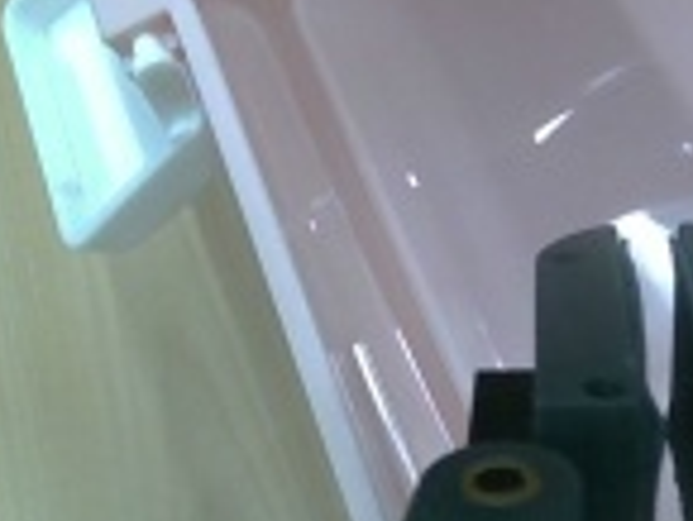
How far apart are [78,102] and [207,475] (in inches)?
4.41

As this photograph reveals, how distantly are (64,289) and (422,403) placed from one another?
0.097 meters

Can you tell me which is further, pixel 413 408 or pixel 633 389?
pixel 413 408

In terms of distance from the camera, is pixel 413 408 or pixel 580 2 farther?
pixel 580 2

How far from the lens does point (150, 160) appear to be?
140 mm

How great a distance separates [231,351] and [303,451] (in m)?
0.031

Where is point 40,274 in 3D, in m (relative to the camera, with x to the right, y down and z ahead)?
(-0.073, 0.003, 0.277)

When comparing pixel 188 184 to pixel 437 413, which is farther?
pixel 437 413

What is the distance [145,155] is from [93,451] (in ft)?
0.421

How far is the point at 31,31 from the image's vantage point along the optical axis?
0.543 ft

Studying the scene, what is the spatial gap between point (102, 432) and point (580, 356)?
0.620 ft

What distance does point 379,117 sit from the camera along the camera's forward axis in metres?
0.265

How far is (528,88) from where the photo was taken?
0.841ft

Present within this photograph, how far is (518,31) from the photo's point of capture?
0.867 ft

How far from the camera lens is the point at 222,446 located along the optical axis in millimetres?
244

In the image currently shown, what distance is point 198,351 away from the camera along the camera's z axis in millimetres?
255

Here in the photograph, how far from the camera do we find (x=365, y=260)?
0.251 m

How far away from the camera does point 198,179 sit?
14.1 cm

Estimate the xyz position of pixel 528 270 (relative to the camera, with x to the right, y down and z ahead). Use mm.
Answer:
(42, 2, 237)

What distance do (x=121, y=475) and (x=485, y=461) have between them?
0.188 metres

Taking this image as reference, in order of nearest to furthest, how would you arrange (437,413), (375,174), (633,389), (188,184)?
(633,389), (188,184), (437,413), (375,174)

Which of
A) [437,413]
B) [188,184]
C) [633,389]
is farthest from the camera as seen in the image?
[437,413]

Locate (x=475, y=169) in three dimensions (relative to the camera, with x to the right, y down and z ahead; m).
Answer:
(0.032, -0.022, 0.252)
